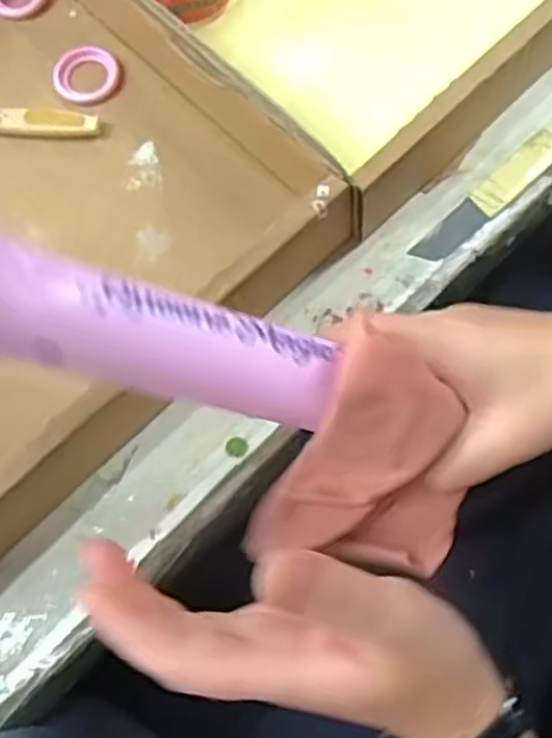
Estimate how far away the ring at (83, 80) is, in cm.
44.5
